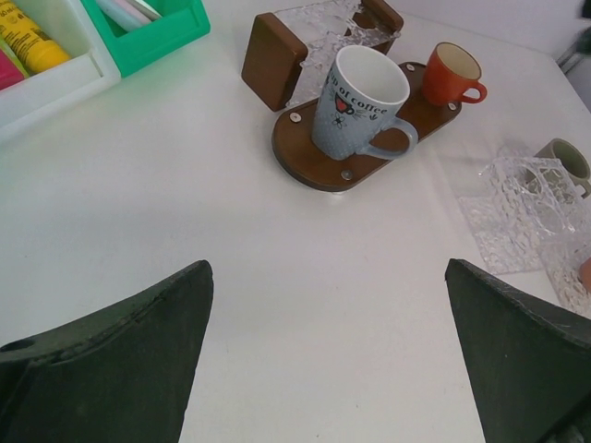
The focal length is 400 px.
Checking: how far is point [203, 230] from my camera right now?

roughly 333 mm

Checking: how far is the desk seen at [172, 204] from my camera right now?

roughly 336 mm

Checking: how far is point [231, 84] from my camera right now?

roughly 429 mm

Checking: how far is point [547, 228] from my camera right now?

roughly 467 mm

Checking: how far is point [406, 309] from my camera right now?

roughly 352 mm

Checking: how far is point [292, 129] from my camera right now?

roughly 384 mm

